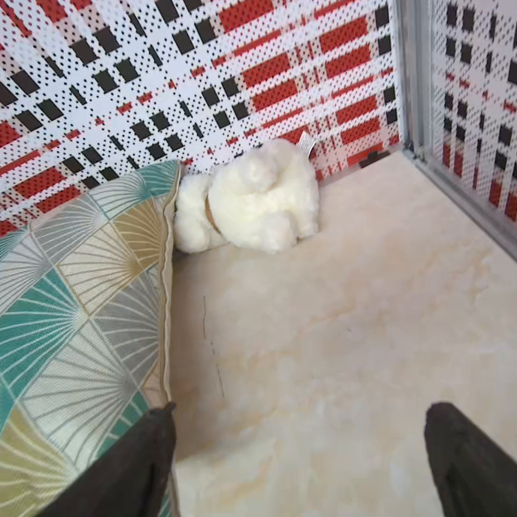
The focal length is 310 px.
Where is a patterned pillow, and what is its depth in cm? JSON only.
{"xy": [8, 326], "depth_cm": 25.9}
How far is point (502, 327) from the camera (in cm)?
29.6
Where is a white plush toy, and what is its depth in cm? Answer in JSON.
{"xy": [258, 201], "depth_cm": 40.4}
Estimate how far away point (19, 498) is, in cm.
21.2
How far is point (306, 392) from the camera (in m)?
0.317
